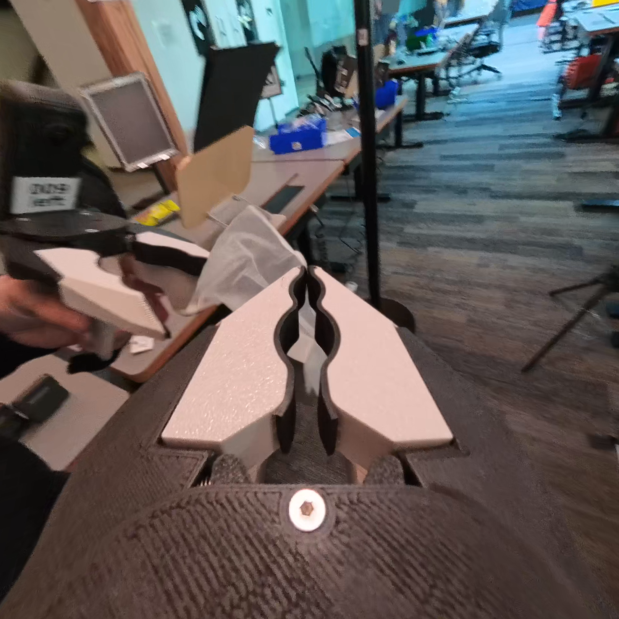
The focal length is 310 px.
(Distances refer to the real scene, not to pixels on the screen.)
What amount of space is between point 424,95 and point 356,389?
4914 millimetres

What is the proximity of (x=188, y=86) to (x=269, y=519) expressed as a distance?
17.015 feet

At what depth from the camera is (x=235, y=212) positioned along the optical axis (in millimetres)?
1172

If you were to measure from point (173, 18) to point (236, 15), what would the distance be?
48.90 inches

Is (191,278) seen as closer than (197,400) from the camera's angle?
No

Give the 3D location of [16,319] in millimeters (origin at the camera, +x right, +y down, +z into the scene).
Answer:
(-211, 7, 221)

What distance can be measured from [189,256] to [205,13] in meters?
5.527

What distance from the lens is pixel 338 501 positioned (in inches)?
2.05

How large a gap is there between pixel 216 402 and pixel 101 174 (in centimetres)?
180.0

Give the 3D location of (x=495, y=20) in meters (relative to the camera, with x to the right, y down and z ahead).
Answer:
(2.801, -4.372, 4.477)

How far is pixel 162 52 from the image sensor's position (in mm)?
3573

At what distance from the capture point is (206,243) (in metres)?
1.028

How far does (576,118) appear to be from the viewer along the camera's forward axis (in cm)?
308.4

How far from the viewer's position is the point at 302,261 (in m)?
0.149

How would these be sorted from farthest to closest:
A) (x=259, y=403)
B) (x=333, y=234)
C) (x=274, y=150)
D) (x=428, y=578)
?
1. (x=333, y=234)
2. (x=274, y=150)
3. (x=259, y=403)
4. (x=428, y=578)

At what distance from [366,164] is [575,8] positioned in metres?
5.402

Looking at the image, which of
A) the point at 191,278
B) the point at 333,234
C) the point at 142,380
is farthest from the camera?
the point at 333,234

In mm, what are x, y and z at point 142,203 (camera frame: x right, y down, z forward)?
(-1847, -1180, 3336)

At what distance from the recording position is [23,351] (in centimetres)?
24.6

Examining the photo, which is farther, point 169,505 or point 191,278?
point 191,278

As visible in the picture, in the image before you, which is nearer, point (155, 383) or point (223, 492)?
point (223, 492)

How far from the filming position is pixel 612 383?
1.186 metres

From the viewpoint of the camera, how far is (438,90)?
15.549 ft
